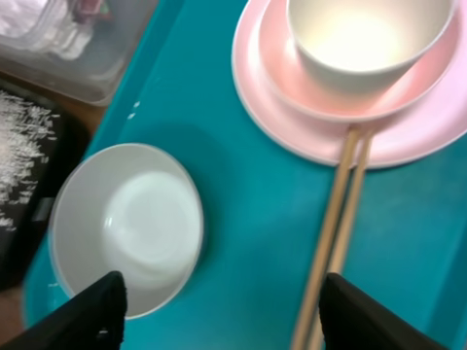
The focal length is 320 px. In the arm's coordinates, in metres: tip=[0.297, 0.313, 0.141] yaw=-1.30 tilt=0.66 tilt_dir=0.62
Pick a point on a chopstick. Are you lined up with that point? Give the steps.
Chopstick: at (338, 258)
Going straight down, the gripper lands at: (273, 256)
Gap right in the image ≈ 0.044 m
Gap up in the image ≈ 0.001 m
Image right, in the arm's axes = (cos(yaw), sin(yaw)) = (cos(-1.30), sin(-1.30)) = (0.267, -0.964)
Image up, in the arm's axes = (-sin(yaw), cos(yaw)) = (0.964, 0.267)
Move = gap right × image right + gap up × image up = 0.044 × (0.267, -0.964) + 0.001 × (0.964, 0.267) = (0.013, -0.042) m
Target = tip + move = (0.297, 0.313) + (0.013, -0.042) = (0.310, 0.271) m
Length of the move = √(0.013² + (-0.042)²) = 0.044 m
Lined up (within 0.02 m)? 0.044 ≥ 0.02, so no
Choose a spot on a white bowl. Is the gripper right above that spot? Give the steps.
White bowl: at (128, 213)
Going straight down, the gripper lands at: (273, 256)
Gap right in the image ≈ -0.121 m
Gap up in the image ≈ 0.032 m
Image right, in the arm's axes = (cos(yaw), sin(yaw)) = (cos(-1.30), sin(-1.30)) = (0.267, -0.964)
Image up, in the arm's axes = (-sin(yaw), cos(yaw)) = (0.964, 0.267)
Move = gap right × image right + gap up × image up = -0.121 × (0.267, -0.964) + 0.032 × (0.964, 0.267) = (-0.001, 0.125) m
Target = tip + move = (0.297, 0.313) + (-0.001, 0.125) = (0.296, 0.438) m
Length of the move = √((-0.001)² + 0.125²) = 0.125 m
Lined up (within 0.02 m)? 0.125 ≥ 0.02, so no
